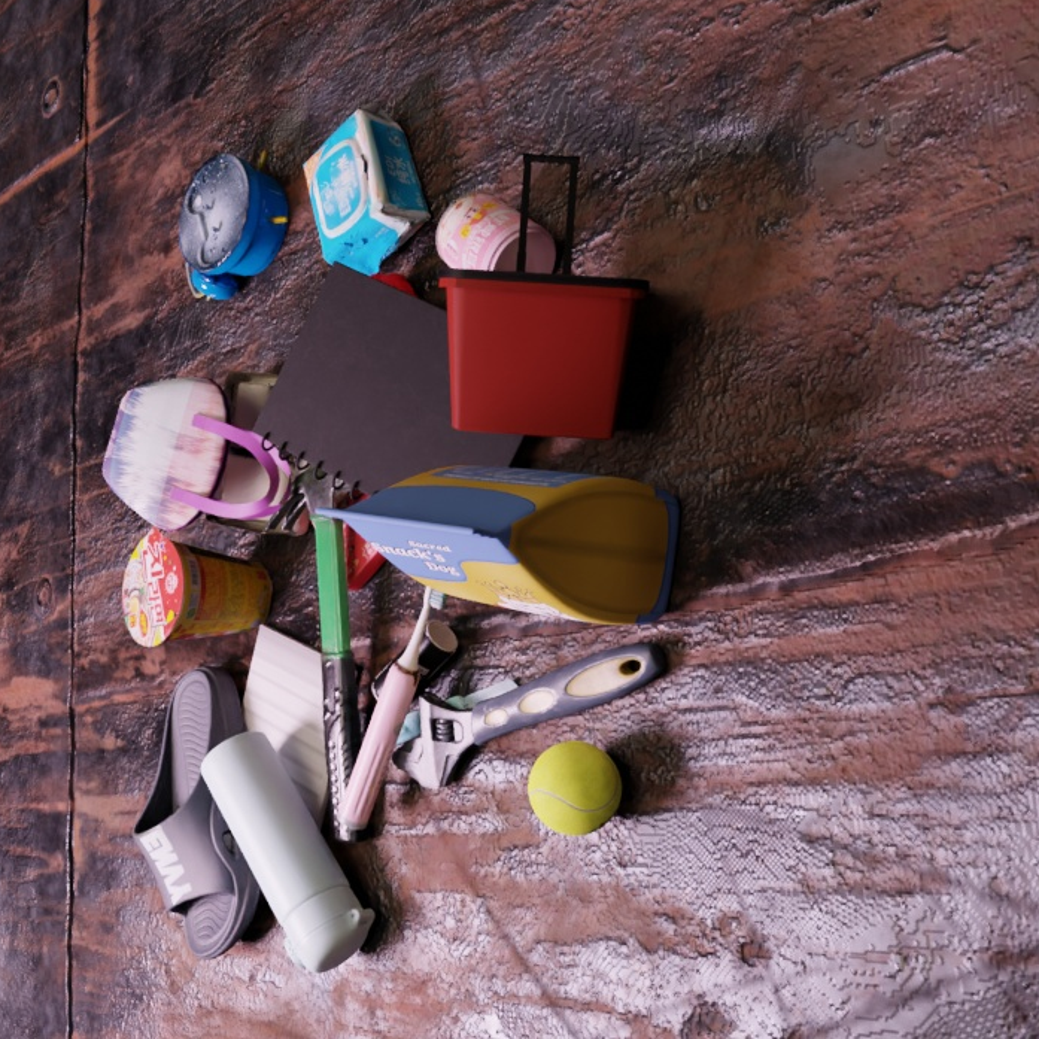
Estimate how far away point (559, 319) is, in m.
0.904
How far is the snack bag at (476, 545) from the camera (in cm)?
93.8
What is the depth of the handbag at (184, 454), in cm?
120.2
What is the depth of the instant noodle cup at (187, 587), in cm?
126.4
